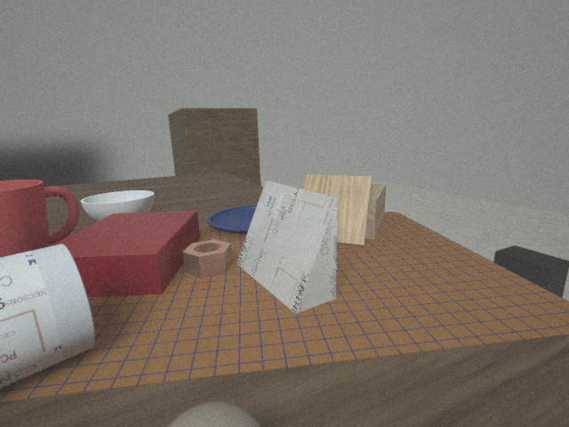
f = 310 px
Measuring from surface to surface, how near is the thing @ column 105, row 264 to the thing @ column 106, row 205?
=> 46 millimetres
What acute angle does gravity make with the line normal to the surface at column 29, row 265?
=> 23°
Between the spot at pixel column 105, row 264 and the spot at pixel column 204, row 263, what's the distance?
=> 76 millimetres
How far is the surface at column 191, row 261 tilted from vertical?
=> 0°
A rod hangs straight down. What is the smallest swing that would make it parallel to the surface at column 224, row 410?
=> 64°
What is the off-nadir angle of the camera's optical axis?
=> 75°
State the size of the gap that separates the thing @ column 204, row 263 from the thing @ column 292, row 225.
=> 4 millimetres
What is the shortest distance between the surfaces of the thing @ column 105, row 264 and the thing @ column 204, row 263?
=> 7 millimetres
